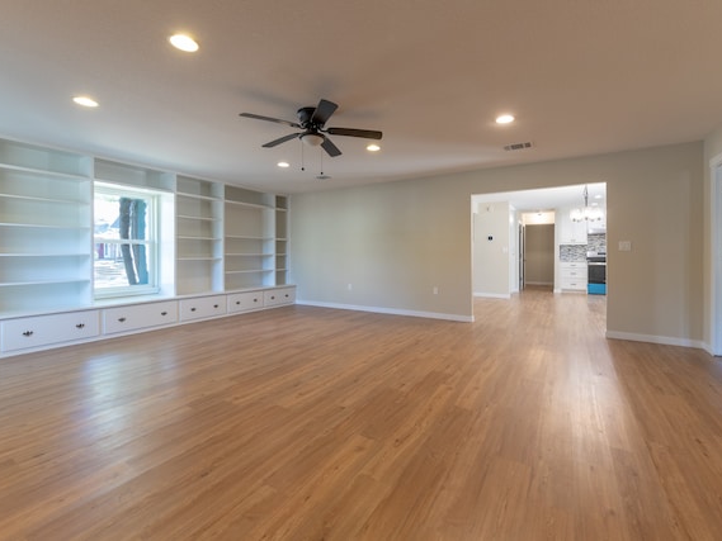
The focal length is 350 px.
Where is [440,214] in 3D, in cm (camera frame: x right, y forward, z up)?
(139, 594, 96)

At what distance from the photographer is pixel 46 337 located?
425 cm

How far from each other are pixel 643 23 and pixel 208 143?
4149 millimetres

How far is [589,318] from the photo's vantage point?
5.84m

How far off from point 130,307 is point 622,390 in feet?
19.2

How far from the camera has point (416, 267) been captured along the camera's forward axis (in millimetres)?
6280

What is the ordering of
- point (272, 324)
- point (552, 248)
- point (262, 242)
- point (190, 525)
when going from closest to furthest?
1. point (190, 525)
2. point (272, 324)
3. point (262, 242)
4. point (552, 248)

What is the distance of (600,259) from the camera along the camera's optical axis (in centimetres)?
899

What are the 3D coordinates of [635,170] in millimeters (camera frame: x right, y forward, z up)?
(3524, 4325, 1287)

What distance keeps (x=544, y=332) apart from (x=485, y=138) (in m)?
2.84

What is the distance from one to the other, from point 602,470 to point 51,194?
6316mm

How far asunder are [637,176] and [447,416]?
414 centimetres

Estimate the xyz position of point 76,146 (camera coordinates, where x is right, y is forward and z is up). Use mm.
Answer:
(-3487, 4430, 1532)

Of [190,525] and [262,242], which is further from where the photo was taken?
[262,242]

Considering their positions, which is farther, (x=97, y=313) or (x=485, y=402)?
(x=97, y=313)

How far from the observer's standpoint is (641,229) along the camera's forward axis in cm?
431

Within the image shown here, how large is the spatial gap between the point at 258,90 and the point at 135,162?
3377mm

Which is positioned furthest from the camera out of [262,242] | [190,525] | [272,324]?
[262,242]

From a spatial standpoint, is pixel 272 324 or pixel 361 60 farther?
pixel 272 324

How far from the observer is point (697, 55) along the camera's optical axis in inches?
87.6

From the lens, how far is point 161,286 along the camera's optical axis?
598cm

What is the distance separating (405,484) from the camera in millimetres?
1702

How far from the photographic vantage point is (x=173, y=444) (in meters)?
2.13
